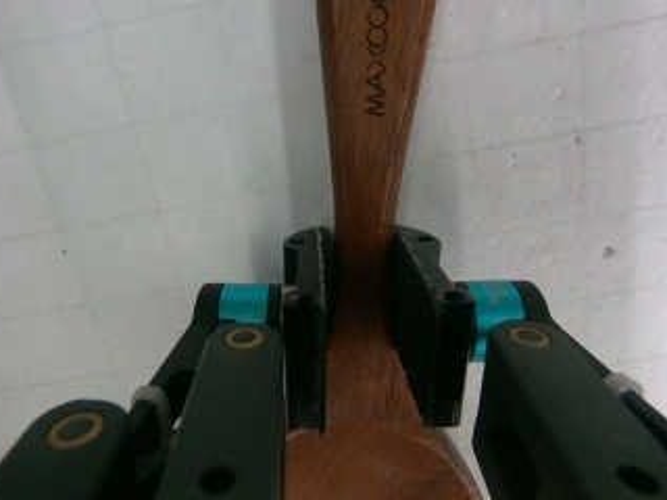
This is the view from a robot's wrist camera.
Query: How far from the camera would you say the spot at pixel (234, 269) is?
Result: 107 millimetres.
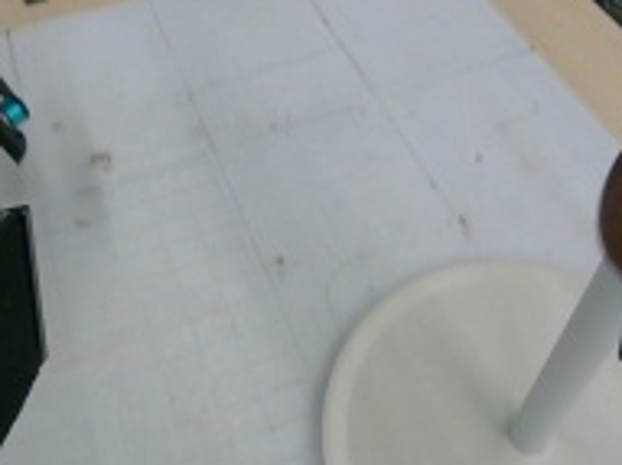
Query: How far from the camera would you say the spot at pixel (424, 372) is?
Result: 389 millimetres.
